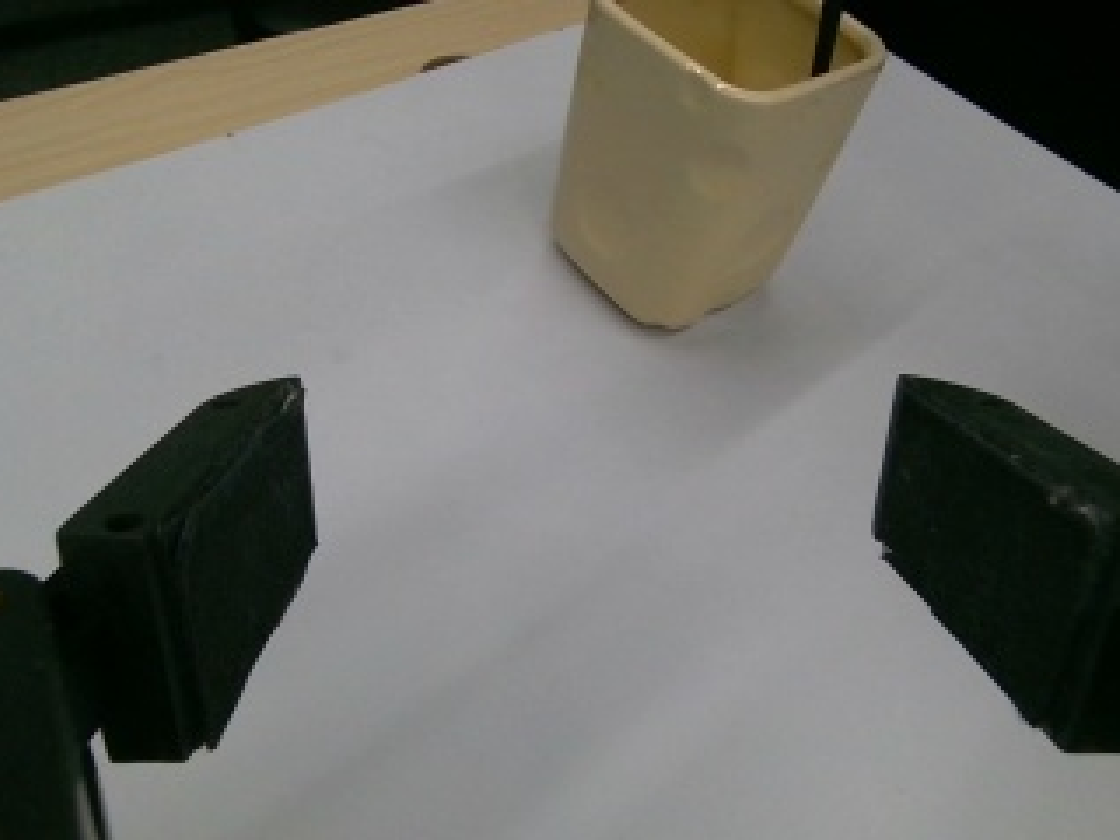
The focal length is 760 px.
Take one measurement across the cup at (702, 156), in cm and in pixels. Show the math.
Physical span ~ 9.5 cm
Edge pixels: (569, 132), (823, 179)
Span in pixels = sqrt((823 - 569)**2 + (179 - 132)**2) = 258 px
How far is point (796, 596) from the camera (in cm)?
25.3
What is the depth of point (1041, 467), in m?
0.078
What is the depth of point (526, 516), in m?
0.257
